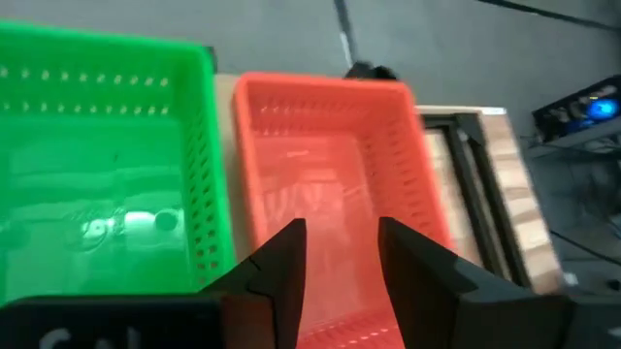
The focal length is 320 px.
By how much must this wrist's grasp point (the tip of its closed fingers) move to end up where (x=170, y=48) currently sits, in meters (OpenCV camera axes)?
(-0.085, -0.086, 0.053)

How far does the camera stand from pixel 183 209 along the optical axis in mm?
198

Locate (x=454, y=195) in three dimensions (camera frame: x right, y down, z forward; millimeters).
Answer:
(225, 28, 498)

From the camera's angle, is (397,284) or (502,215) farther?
(502,215)

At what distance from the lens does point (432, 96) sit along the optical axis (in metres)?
1.73

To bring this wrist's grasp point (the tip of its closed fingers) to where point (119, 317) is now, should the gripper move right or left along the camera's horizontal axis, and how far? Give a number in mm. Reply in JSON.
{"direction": "left", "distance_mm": 32}

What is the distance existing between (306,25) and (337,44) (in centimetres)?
17.3

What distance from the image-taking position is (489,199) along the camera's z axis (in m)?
0.51

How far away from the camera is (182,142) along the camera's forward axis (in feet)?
0.66

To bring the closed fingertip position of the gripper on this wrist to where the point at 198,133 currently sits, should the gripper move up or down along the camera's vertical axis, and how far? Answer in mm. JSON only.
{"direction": "up", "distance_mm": 44}

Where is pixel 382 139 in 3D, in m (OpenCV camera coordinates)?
(0.055, -0.030, 0.247)

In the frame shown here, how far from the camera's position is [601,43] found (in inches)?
111.16

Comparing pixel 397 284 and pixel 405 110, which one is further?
pixel 405 110

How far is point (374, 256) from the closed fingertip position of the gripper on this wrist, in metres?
0.15

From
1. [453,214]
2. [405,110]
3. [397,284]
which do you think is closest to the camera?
[397,284]

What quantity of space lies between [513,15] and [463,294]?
118.28 inches

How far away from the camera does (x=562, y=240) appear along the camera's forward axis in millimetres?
1607

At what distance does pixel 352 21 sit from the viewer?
1.64 m

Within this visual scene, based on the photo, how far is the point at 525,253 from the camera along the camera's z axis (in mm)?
522

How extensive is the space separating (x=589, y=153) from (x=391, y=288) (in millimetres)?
2514

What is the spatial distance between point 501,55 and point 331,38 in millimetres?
1344

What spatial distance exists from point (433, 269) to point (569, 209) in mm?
2138

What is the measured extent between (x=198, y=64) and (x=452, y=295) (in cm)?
16.2

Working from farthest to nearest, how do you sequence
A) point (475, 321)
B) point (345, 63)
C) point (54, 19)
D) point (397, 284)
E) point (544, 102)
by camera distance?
point (544, 102) → point (345, 63) → point (54, 19) → point (397, 284) → point (475, 321)

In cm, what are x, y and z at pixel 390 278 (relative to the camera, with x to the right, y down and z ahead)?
(2.3, 3.0, 9.4)

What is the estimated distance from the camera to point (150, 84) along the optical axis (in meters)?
0.18

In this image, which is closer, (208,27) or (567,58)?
(208,27)
